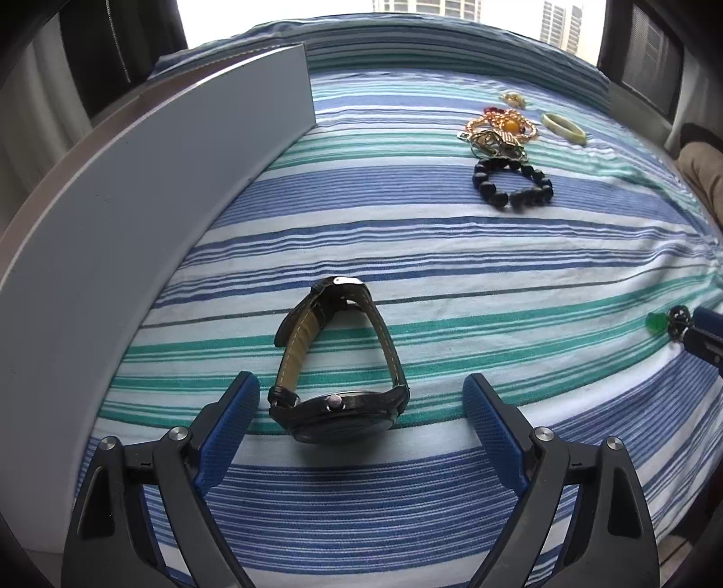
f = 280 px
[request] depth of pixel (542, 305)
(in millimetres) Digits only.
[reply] 133
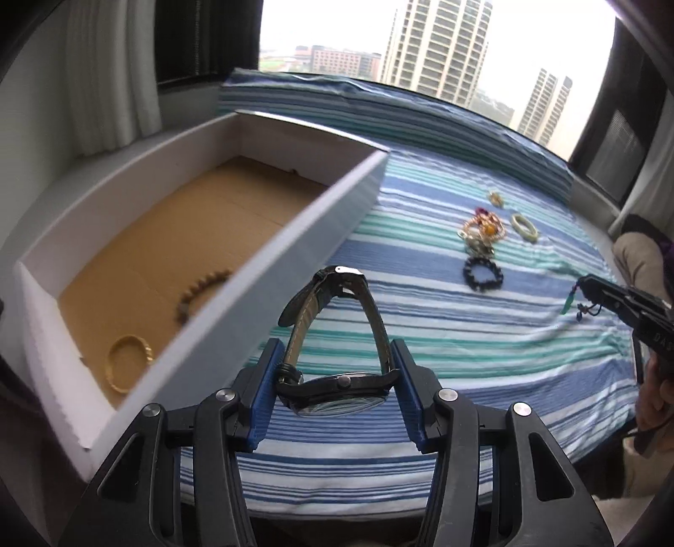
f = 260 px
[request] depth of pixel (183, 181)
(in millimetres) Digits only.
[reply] 373
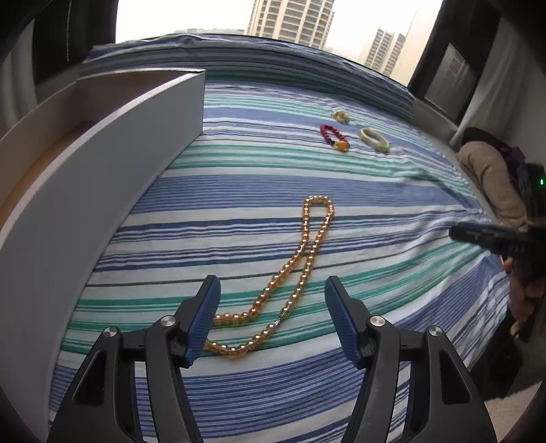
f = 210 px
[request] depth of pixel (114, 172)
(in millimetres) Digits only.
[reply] 136
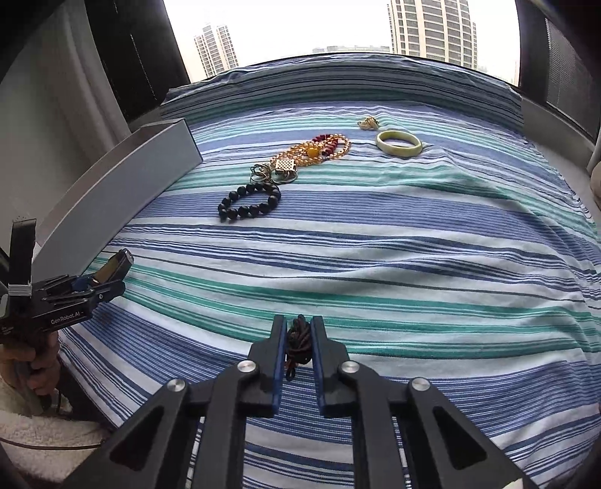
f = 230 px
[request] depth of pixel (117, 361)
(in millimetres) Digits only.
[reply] 172
